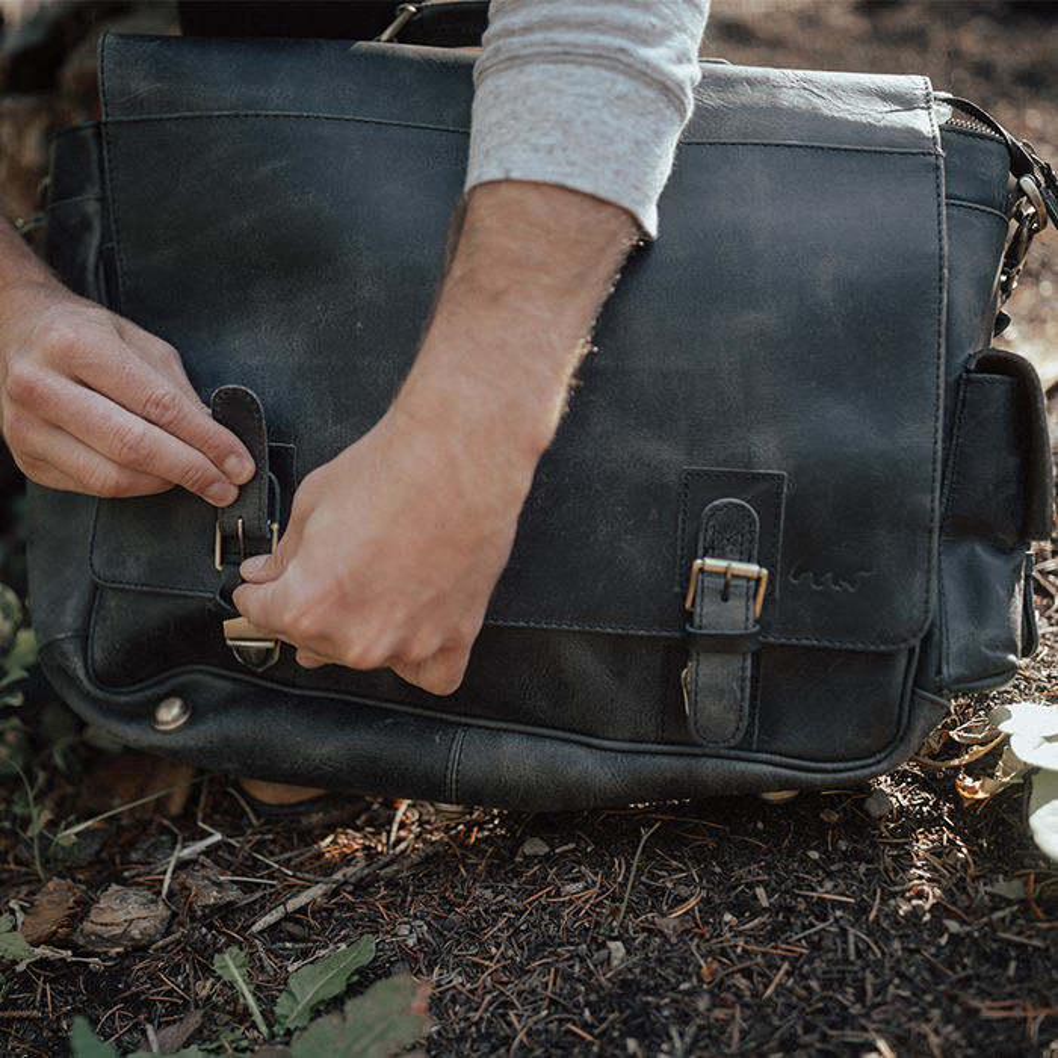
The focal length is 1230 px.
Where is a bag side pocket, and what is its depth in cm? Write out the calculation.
Location: (990, 525)
Edge pixels: (975, 688), (1008, 352)
Span in pixels = sqrt((1008 - 975)^2 + (688 - 352)^2) = 338 px
True span ≈ 13.5 cm
Distance = focal length * true span / span in pixels = 1230 * 13.5 / 338 = 49.1 cm
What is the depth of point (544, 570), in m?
0.50
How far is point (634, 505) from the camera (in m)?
0.49
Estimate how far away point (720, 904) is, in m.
0.48
